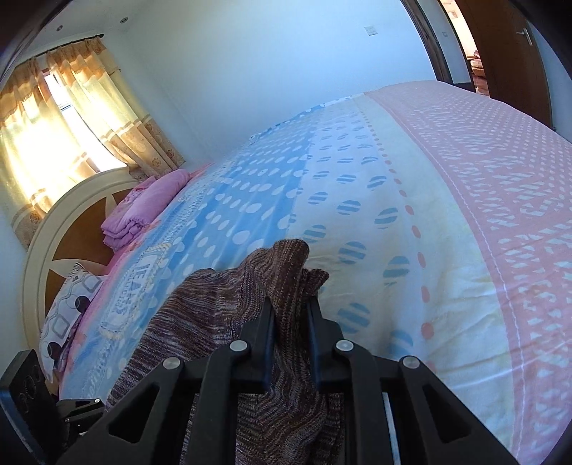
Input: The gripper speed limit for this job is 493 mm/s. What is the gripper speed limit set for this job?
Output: The gripper speed limit is 493 mm/s.
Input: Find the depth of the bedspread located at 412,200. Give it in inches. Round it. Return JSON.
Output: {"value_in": 9}
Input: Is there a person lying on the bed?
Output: No, nobody is there.
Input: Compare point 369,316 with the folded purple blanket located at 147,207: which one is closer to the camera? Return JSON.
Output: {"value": "point 369,316"}
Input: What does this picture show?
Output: A black gripper is holding up a dark striped piece of fabric over a bed with a patterned cover, in a room with light blue walls and yellowish curtains.
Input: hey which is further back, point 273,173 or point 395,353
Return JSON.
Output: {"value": "point 273,173"}
